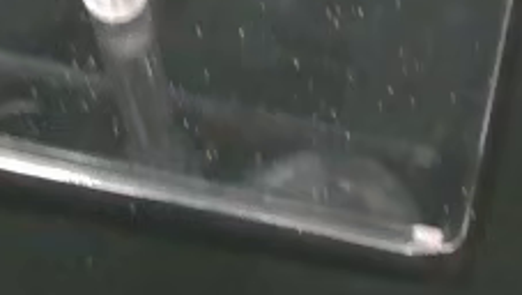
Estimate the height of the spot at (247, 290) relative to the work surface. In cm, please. 0.0
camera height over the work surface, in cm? 33.2
